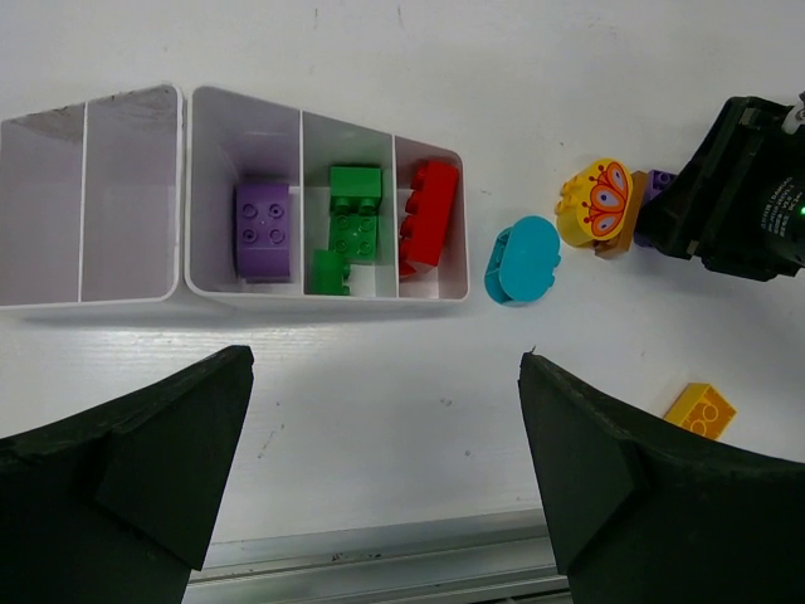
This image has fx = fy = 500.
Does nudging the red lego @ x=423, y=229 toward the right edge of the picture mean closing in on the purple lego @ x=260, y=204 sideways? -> no
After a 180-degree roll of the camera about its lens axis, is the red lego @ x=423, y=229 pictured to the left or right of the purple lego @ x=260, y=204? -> left
